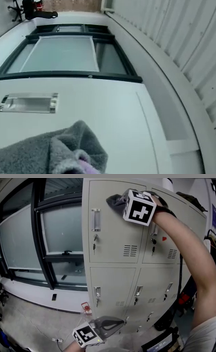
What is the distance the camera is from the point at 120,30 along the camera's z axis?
2.569 m

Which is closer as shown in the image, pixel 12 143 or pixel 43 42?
pixel 12 143

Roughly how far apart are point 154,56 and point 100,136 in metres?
1.649

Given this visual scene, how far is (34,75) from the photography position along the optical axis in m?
1.151

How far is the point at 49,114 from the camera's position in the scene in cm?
13.4

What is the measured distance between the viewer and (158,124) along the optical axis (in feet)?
0.589

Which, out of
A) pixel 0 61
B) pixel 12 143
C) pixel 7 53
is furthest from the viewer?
pixel 7 53

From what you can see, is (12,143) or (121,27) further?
(121,27)

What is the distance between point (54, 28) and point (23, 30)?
0.878m

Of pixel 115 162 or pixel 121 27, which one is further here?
pixel 121 27

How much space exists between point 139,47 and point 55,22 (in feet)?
8.826

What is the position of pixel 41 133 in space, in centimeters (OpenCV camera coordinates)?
(-8.8, 5.9, 10.9)

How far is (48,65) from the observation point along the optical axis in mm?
1535

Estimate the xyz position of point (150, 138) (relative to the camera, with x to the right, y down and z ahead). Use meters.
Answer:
(0.070, 0.074, 0.153)

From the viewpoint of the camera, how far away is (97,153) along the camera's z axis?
9.8cm

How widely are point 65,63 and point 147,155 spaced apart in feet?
5.763

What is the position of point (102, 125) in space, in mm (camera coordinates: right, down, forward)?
(-6, 55, 145)

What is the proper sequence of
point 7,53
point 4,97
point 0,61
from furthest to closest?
point 7,53
point 0,61
point 4,97

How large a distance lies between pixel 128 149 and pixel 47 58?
197.4 cm

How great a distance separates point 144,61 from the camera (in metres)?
1.601

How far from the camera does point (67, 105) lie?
15.4 cm

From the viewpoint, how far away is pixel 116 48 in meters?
2.498

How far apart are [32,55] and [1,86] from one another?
6.677ft
